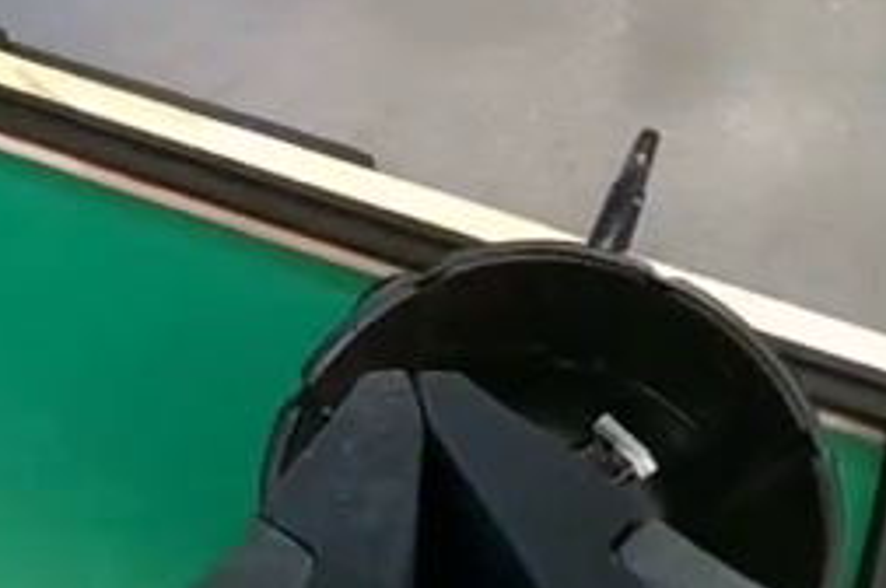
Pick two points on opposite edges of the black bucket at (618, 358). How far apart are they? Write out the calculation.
Actual size ≈ 16.4 cm
Edges: (326, 343), (828, 460)
Size in the image = √((828 - 326)² + (460 - 343)²) = 515 px
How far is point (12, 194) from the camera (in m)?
0.576
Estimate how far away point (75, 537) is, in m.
0.499
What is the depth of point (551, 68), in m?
1.552
